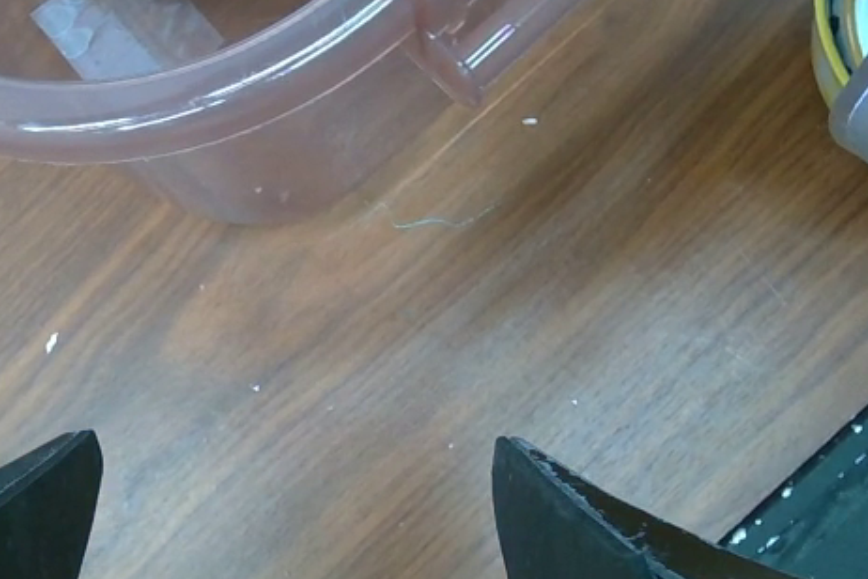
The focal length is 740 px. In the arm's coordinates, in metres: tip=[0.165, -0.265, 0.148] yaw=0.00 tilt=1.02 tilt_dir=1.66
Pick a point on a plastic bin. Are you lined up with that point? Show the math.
Plastic bin: pixel (252, 66)
Going straight down, the gripper lands at: (358, 458)
Offset right in the image ≈ -0.003 m
Offset up in the image ≈ 0.071 m
Image right, in the arm's axes = (cos(yaw), sin(yaw)) = (cos(0.00), sin(0.00)) = (1.000, 0.000)
Image up, in the arm's axes = (-sin(yaw), cos(yaw)) = (0.000, 1.000)
Move = offset right × image right + offset up × image up = -0.003 × (1.000, 0.000) + 0.071 × (0.000, 1.000) = (-0.003, 0.071) m
New position = tip + move = (0.165, -0.265) + (-0.003, 0.071) = (0.162, -0.194) m
Distance to move = √((-0.003)² + 0.071²) = 0.071 m
Lined up (within 0.02 m)? 0.071 ≥ 0.02, so no
